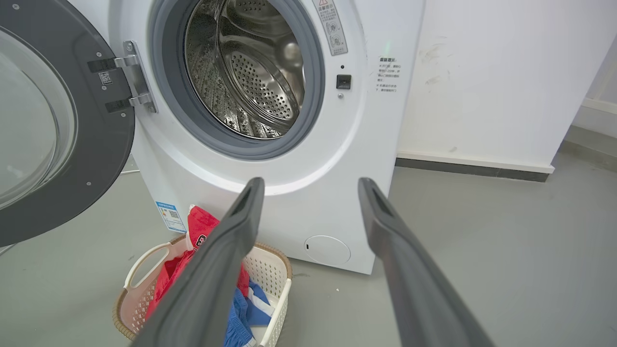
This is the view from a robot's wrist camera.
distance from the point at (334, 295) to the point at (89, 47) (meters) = 0.704
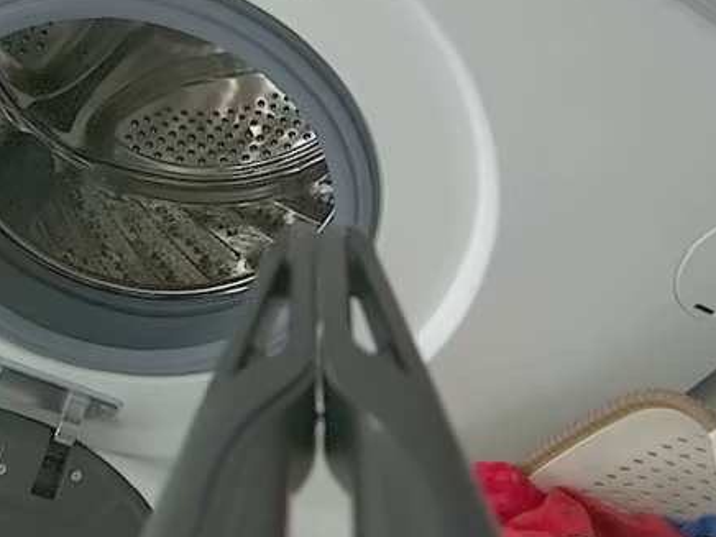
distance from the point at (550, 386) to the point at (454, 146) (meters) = 0.234
